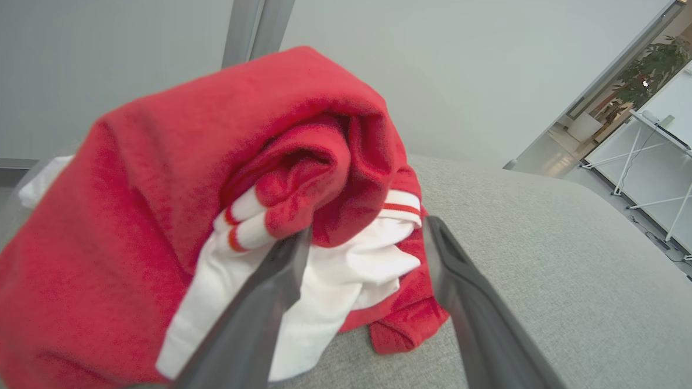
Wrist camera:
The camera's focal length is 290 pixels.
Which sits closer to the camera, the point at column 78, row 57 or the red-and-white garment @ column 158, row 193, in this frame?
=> the red-and-white garment @ column 158, row 193
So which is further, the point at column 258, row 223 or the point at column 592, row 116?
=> the point at column 592, row 116
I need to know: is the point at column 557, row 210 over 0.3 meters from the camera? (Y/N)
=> Y
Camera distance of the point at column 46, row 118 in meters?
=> 0.405 meters
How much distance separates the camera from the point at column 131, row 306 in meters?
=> 0.089 meters
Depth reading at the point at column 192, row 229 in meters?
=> 0.086 meters
